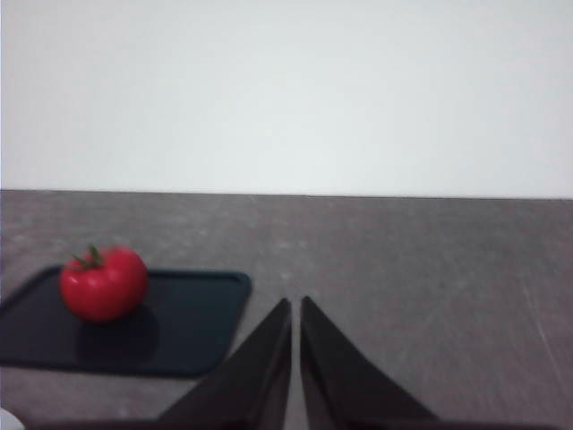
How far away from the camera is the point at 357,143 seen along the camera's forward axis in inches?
27.62

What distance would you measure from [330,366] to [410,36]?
65.0 cm

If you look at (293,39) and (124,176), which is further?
(124,176)

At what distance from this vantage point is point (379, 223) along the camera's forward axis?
63.1cm

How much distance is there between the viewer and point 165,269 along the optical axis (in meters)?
0.519

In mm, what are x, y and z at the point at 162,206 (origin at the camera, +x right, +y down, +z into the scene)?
(-229, -13, 707)

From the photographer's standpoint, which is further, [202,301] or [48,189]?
[48,189]

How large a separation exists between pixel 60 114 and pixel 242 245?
44.1 centimetres

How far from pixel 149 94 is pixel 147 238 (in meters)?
0.266

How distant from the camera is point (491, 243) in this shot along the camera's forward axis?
57.0 cm

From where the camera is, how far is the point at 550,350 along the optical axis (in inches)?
14.90

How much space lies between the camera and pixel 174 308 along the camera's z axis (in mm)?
438

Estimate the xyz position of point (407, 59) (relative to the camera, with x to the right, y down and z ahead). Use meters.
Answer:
(0.181, -0.245, 0.642)

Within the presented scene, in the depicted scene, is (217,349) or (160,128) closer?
(217,349)

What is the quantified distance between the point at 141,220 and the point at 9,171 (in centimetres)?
34.3

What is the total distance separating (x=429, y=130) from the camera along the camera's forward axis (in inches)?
26.86

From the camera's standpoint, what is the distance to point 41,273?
0.499 metres

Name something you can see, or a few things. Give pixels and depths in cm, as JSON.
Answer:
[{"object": "black tray", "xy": [179, 327], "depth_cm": 41.0}, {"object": "tomato", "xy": [102, 283], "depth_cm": 38.8}]
